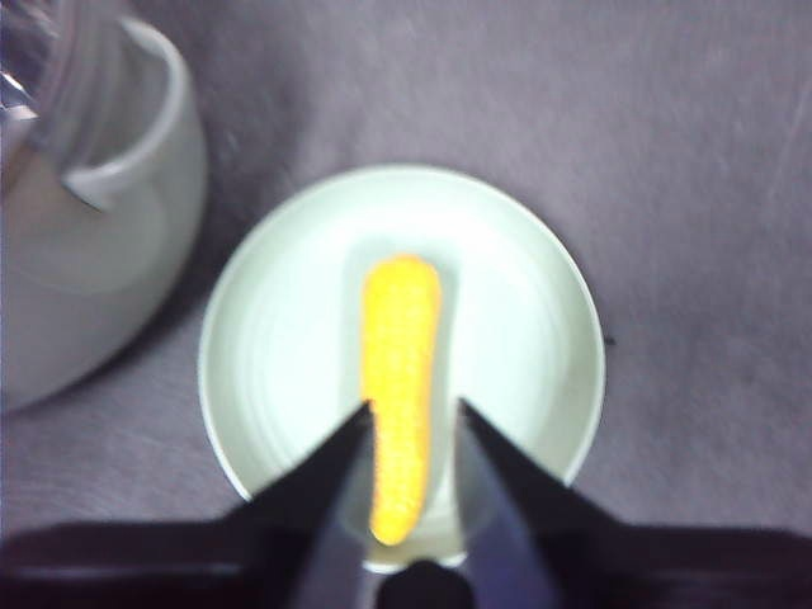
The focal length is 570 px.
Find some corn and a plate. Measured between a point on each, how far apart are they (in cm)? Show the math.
Corn: pixel (401, 291), depth ≈ 28.0 cm
Plate: pixel (520, 339), depth ≈ 30.7 cm
Offset across the image ≈ 6.8 cm
Depth offset = 30.7 − 28.0 = 2.7 cm
Straight-line distance = √(offset across the image² + depth offset²) = √(6.8² + 2.7²) = 7.3 cm
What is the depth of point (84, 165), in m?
0.216
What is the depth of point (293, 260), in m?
0.320
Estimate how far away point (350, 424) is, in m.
0.114
